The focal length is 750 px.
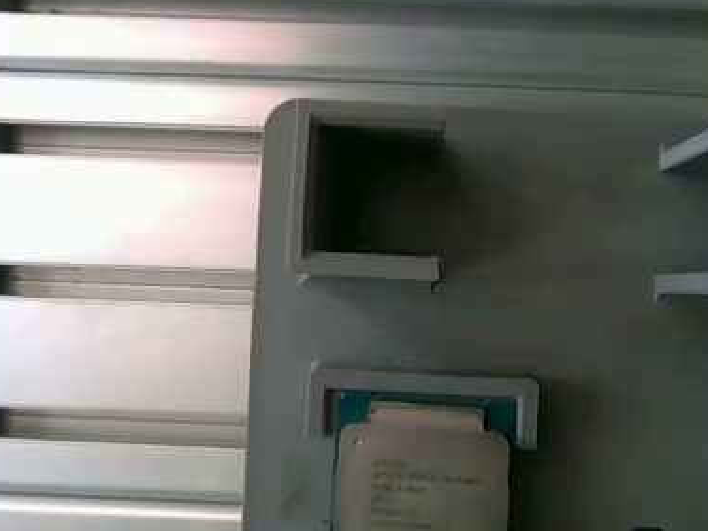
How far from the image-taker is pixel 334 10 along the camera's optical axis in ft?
0.693

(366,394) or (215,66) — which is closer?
(366,394)

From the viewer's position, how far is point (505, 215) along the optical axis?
199 millimetres

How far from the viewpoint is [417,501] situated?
18.4 cm

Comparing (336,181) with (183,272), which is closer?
(336,181)

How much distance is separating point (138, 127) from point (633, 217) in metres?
0.139

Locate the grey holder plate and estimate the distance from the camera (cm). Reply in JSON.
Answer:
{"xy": [626, 360], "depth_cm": 19.6}

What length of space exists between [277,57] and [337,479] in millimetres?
115

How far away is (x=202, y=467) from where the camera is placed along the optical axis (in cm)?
21.0

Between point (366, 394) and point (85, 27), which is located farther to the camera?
point (85, 27)

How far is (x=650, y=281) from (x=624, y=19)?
74 mm

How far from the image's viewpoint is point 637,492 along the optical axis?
19.6cm

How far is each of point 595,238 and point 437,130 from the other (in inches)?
2.49

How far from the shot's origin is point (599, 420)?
0.196m

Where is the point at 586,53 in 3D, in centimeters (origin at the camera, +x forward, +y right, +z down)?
(20.6, 6.5, -6.0)

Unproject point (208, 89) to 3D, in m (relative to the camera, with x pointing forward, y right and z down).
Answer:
(0.212, -0.041, -0.050)

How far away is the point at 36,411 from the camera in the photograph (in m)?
0.216

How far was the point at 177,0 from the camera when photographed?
0.215 meters
